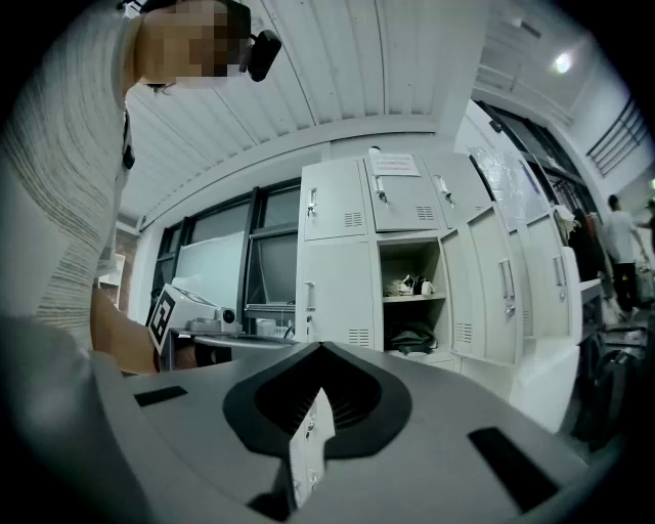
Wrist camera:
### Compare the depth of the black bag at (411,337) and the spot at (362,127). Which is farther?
The spot at (362,127)

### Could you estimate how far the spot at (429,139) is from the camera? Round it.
About 113 cm

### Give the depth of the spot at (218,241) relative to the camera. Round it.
About 177 cm

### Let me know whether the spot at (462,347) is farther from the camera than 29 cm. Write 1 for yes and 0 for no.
1

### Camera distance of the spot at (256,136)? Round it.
About 133 cm

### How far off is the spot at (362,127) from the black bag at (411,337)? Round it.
About 180 cm

